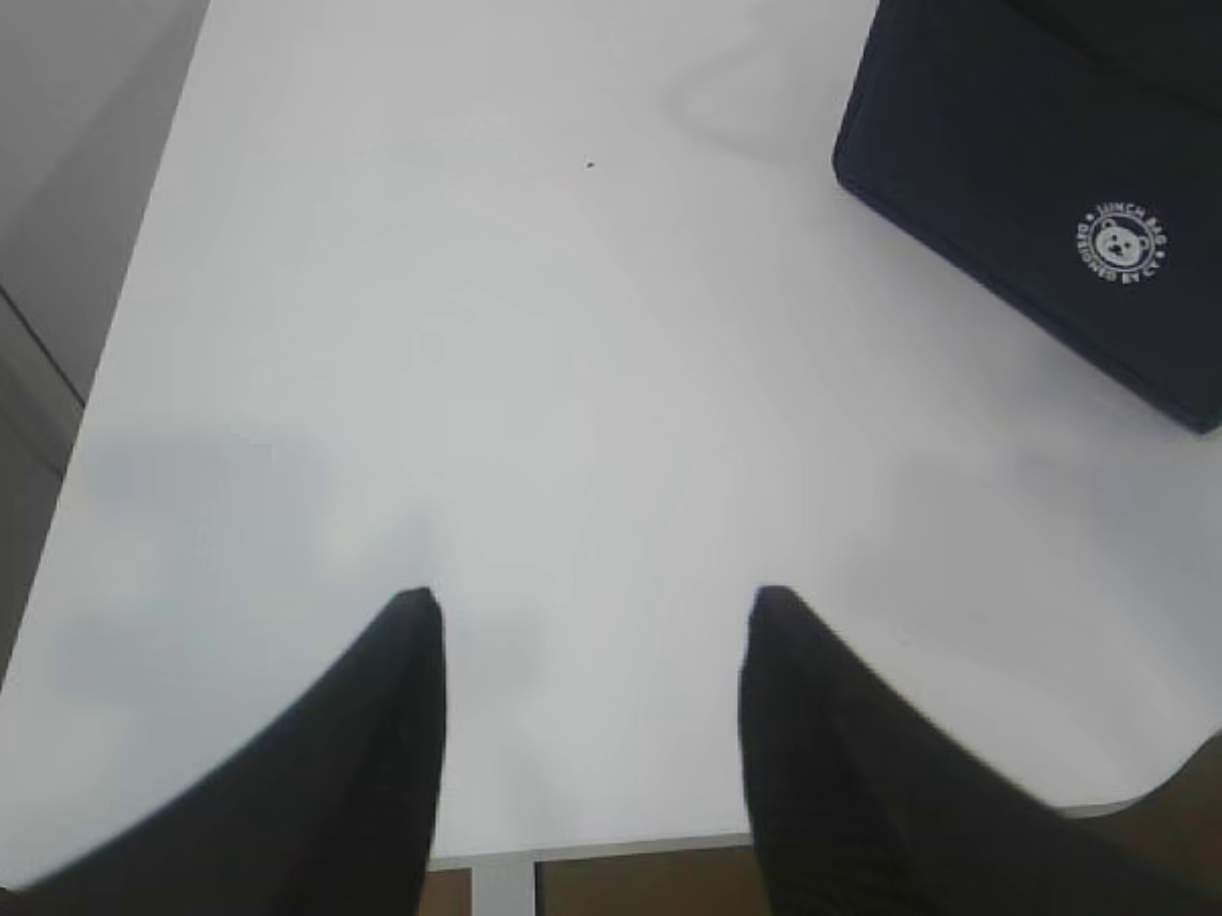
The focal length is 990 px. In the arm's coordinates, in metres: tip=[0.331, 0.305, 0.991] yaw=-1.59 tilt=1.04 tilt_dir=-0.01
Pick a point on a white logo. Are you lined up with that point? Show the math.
White logo: at (1121, 238)
Where the gripper would land, going straight down: below the image
Offset right in the image ≈ 0.187 m
Offset up in the image ≈ 0.216 m
Image right, in the arm's axes = (cos(yaw), sin(yaw)) = (cos(-1.59), sin(-1.59)) = (-0.019, -1.000)
Image up, in the arm's axes = (-sin(yaw), cos(yaw)) = (1.000, -0.019)
Move = offset right * image right + offset up * image up = 0.187 * (-0.019, -1.000) + 0.216 * (1.000, -0.019) = (0.212, -0.191) m
New position = tip + move = (0.331, 0.305) + (0.212, -0.191) = (0.543, 0.114) m
Length of the move = sqrt(0.212^2 + (-0.191)^2) = 0.285 m
Lined up (within 0.02 m)? 0.285 >= 0.02, so no
